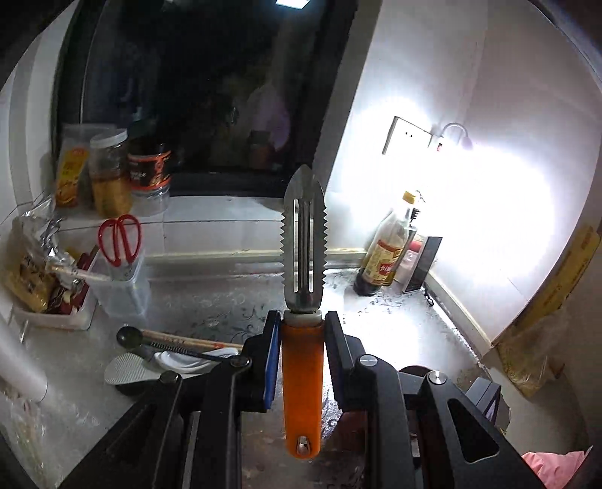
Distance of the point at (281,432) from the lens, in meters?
~0.243 meters
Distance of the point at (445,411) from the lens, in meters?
~0.049 meters
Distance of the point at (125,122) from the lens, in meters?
~0.310 meters
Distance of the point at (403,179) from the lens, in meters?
~0.455 meters
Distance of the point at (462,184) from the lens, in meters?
~0.452 meters
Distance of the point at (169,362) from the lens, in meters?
~0.254 meters
